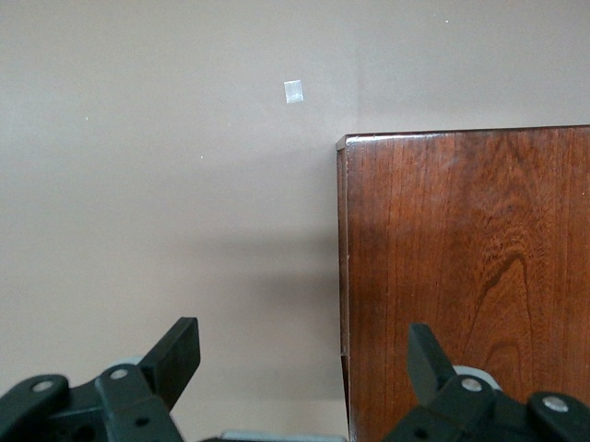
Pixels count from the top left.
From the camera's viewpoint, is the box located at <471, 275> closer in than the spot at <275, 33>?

Yep

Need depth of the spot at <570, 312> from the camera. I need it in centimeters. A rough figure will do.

About 34 cm

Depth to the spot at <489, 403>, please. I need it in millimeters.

About 89 mm

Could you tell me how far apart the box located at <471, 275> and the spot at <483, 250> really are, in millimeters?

About 27 mm

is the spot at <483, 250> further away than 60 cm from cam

Nope

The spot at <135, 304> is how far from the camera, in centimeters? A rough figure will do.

About 58 cm

